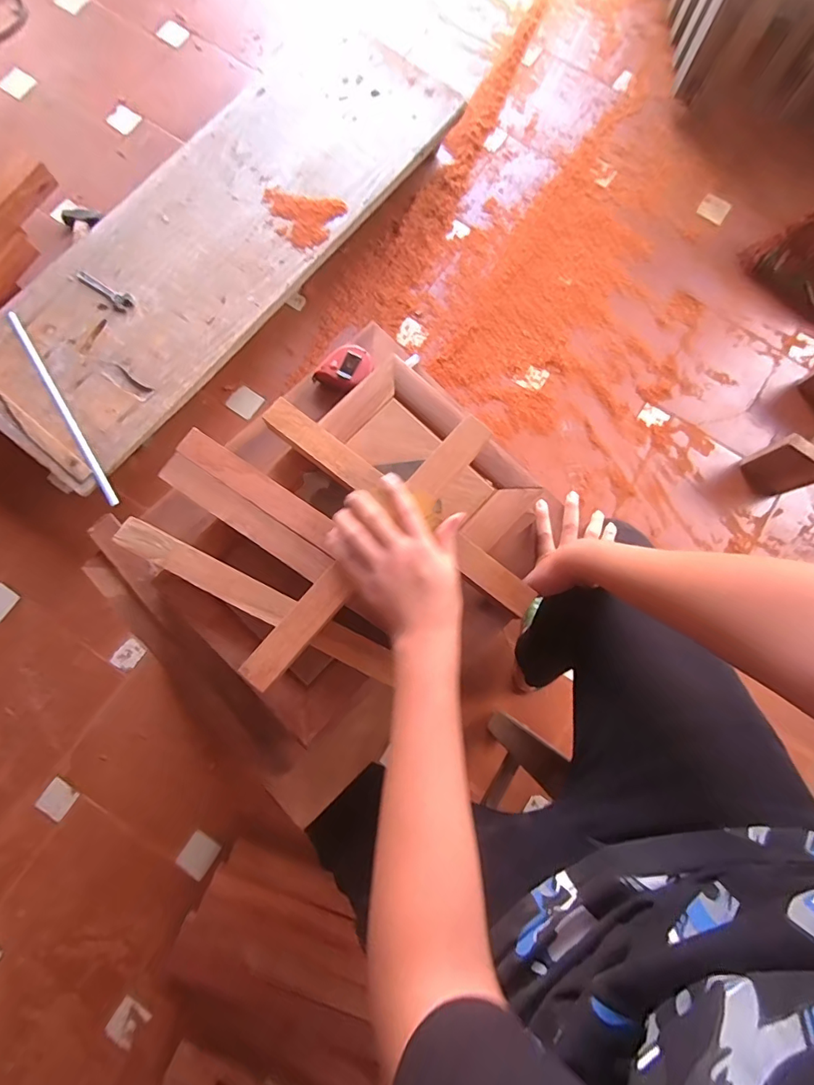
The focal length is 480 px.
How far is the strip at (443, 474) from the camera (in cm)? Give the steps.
Endpoints: (278, 399), (533, 596)
Real span ≈ 33.5 cm
Span in the image = √((533 - 278)² + (596 - 399)²) = 322 px
Distance = focal length · real span / span in the image = 480 · 33.5 / 322 = 49.9 cm
